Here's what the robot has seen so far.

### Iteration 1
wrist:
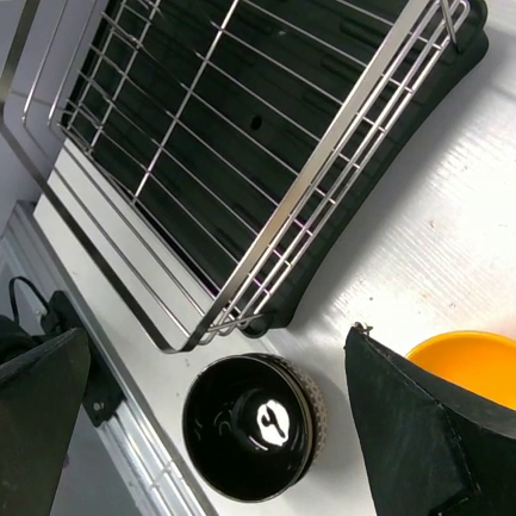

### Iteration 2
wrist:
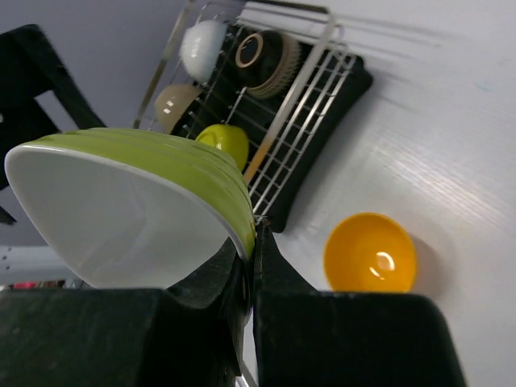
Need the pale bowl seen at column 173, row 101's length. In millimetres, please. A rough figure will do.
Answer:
about 91mm
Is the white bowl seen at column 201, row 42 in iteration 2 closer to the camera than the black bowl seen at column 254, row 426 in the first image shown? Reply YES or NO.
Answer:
NO
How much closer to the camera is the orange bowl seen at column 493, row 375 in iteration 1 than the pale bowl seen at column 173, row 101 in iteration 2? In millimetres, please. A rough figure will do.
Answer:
269mm
